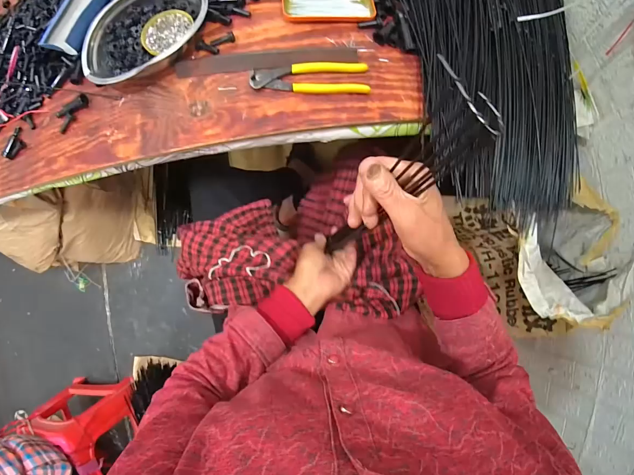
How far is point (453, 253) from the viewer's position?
288mm

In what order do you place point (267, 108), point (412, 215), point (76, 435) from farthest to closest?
point (76, 435), point (267, 108), point (412, 215)

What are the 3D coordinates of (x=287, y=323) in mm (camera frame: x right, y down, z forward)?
(-36, 110, 417)

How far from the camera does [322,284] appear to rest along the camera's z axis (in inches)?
18.08

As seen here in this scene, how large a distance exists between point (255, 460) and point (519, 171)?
483mm

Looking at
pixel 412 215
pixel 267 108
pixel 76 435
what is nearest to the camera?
pixel 412 215

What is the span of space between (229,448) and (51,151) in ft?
1.783

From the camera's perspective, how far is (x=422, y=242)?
0.278m

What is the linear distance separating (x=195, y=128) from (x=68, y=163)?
8.93 inches

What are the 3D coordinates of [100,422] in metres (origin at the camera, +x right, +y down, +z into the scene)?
(-0.674, 0.631, 0.798)

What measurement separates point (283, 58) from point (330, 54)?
7.1 centimetres

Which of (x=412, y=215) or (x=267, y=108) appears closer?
(x=412, y=215)

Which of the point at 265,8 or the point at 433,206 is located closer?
the point at 433,206

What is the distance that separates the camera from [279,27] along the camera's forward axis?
44.2 centimetres

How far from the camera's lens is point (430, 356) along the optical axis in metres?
0.456

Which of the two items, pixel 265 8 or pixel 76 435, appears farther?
pixel 76 435

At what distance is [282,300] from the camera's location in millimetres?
428

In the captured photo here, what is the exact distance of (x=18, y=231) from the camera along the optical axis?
0.694 metres

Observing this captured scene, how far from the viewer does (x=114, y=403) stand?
0.917 meters

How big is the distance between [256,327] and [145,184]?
3.300 ft

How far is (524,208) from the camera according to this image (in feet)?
1.430

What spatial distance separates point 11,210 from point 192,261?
631mm

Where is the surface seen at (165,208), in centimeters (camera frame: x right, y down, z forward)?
(-58.1, -11.0, 118.5)
